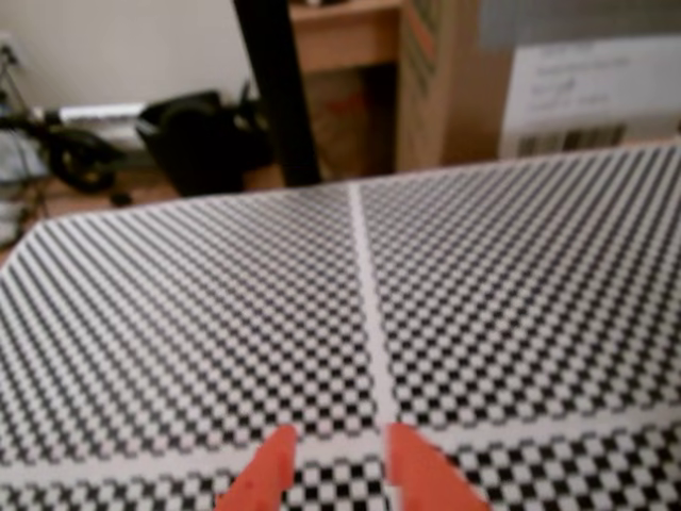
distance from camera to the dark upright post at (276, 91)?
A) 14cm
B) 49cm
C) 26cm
C
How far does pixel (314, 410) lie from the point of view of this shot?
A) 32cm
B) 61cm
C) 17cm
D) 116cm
C
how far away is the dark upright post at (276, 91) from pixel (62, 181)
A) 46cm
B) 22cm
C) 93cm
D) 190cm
D
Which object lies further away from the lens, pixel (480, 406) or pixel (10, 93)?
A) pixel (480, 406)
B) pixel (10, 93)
B
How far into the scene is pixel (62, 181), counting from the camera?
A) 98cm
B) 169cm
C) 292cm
B
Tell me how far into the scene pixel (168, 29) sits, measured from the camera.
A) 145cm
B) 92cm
A
